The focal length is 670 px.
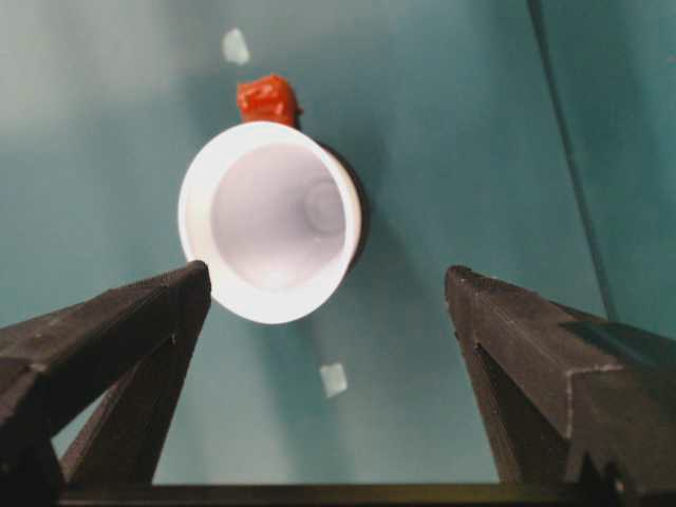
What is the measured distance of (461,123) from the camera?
0.35 m

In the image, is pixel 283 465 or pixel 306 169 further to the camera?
pixel 283 465

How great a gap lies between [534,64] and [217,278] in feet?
0.66

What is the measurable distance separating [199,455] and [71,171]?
6.88 inches

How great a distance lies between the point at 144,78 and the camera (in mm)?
355

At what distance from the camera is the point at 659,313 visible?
0.36 meters

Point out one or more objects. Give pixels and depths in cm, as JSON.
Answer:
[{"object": "cup", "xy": [268, 223], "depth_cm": 32.8}]

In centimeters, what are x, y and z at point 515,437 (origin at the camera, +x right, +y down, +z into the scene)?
(2.4, 2.3, 9.8)

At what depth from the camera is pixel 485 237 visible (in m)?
0.36

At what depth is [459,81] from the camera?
1.143ft

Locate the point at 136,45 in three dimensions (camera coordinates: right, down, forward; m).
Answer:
(-0.115, -0.128, 0.353)

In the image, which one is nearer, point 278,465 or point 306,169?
point 306,169

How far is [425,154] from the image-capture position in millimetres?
353

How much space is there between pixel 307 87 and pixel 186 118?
6.8 centimetres

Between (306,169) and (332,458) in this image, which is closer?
(306,169)

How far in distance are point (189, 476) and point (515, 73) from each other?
28.8cm

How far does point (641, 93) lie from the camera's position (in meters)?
0.35

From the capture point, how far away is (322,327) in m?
0.37
